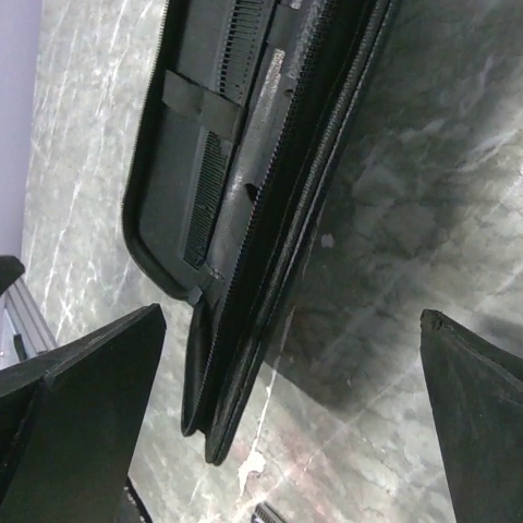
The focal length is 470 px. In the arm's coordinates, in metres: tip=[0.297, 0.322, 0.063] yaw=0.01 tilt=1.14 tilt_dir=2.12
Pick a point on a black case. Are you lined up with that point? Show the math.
Black case: at (265, 60)
Where the gripper would land if lowered straight down: (288, 318)
Error right in the picture ~ -0.063 m
Error up in the picture ~ 0.114 m
Picture right, in the arm's axes = (cos(yaw), sin(yaw)) = (cos(0.01), sin(0.01)) = (1.000, 0.010)
Picture up, in the arm's axes = (-sin(yaw), cos(yaw)) = (-0.010, 1.000)
Move = error right * picture right + error up * picture up = -0.063 * (1.000, 0.010) + 0.114 * (-0.010, 1.000) = (-0.064, 0.113) m
New position = tip + move = (0.297, 0.322) + (-0.064, 0.113) = (0.233, 0.435) m
Length of the move = sqrt((-0.064)**2 + 0.113**2) = 0.130 m
Lined up (within 0.02 m)? 0.130 >= 0.02, so no
